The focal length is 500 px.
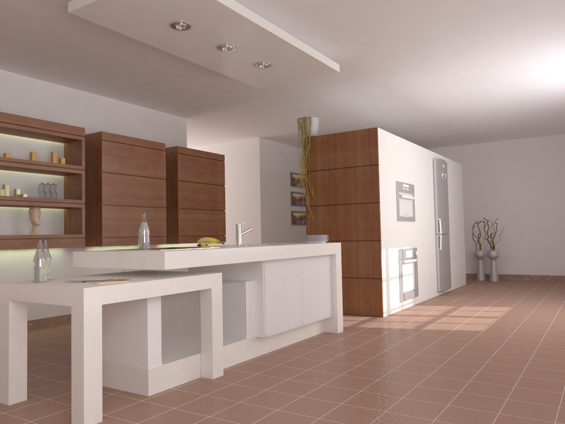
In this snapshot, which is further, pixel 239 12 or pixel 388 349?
pixel 388 349

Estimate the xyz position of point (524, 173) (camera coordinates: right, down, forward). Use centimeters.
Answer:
(426, -68, 880)

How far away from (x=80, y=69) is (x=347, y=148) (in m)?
2.81

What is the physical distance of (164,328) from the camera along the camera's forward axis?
114 inches

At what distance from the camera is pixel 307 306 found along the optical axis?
407 cm

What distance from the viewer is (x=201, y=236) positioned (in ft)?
21.3

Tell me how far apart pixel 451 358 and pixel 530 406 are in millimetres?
966

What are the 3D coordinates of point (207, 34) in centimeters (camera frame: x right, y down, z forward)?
(-55, -130, 368)

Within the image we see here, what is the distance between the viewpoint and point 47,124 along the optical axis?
15.5 ft

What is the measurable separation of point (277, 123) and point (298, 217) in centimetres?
242

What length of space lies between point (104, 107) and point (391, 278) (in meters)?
3.76

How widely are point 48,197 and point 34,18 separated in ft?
5.83

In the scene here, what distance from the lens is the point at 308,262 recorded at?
4111 millimetres

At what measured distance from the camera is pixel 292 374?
3150mm

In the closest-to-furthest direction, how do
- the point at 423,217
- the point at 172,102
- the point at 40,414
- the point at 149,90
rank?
the point at 40,414 < the point at 149,90 < the point at 172,102 < the point at 423,217

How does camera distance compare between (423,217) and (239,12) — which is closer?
(239,12)

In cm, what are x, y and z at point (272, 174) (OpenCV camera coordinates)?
(-17, -65, 854)

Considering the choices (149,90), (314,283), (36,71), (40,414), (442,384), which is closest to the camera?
(40,414)

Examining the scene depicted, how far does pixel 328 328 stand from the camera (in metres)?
4.46

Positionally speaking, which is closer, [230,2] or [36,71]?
[230,2]

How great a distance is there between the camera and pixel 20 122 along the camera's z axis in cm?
450

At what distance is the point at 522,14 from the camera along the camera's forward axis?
12.4 feet

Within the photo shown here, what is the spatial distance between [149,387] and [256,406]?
25.1 inches
